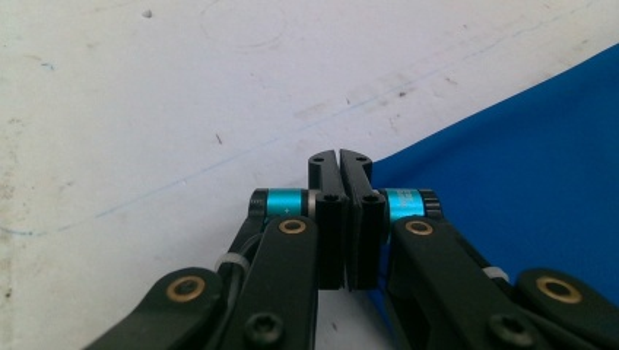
Operator: Answer this for the image: pixel [121, 83] closer to the camera than pixel [70, 188]? Answer yes or no.
Robot: No
Operator: Is it more than 4 in from the camera to the blue cloth at [524, 181]? Answer yes or no.
Robot: Yes
Operator: distance from camera to pixel [539, 159], in inches?
Robot: 5.8 in
Operator: In this picture, how far from the camera is pixel [111, 199], in inches?
Robot: 4.8 in
Operator: distance camera pixel [140, 80]
In inches, please.
Robot: 6.1 in
Operator: pixel [520, 215] or pixel [181, 47] nearer to camera
Robot: Pixel [520, 215]
Operator: How far is pixel [121, 83] away from the blue cloth at [524, 181], in inches?
Robot: 7.6 in
Operator: How far apart, point to point, are pixel [539, 159] and pixel [111, 199], in inches?
Robot: 7.4 in
